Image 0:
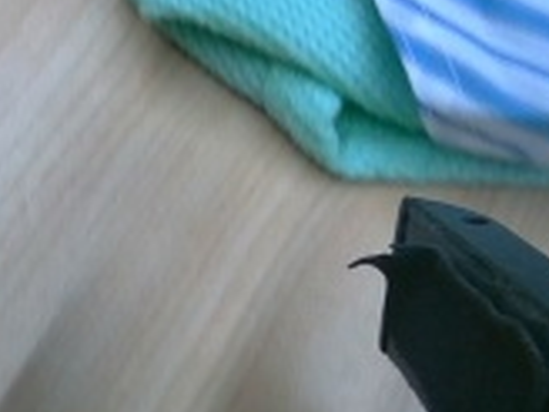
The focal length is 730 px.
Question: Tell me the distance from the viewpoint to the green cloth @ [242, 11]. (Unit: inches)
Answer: approximately 5.4 in

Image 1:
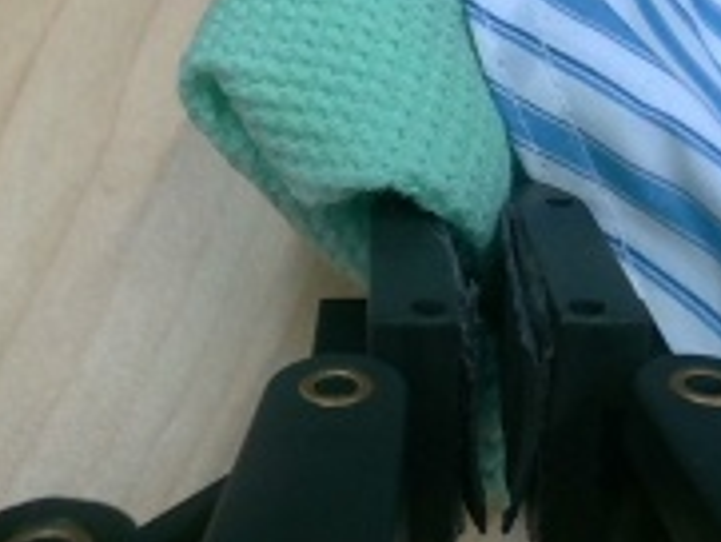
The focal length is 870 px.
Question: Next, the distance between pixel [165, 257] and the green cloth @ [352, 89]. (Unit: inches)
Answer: approximately 1.9 in

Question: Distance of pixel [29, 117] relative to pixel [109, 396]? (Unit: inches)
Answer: approximately 1.9 in

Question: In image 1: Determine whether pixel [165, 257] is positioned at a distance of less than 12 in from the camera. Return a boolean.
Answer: true

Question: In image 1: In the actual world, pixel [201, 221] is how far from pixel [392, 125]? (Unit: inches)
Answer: approximately 1.9 in

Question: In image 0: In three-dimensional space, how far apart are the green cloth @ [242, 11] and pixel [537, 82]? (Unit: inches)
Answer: approximately 2.0 in

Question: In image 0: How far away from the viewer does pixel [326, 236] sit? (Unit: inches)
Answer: approximately 5.4 in

